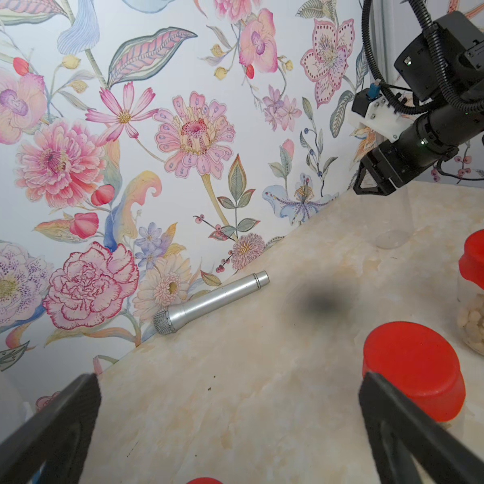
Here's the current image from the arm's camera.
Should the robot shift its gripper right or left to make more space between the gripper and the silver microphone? right
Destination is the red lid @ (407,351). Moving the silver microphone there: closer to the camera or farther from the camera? closer
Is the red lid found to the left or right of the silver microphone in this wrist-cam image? right
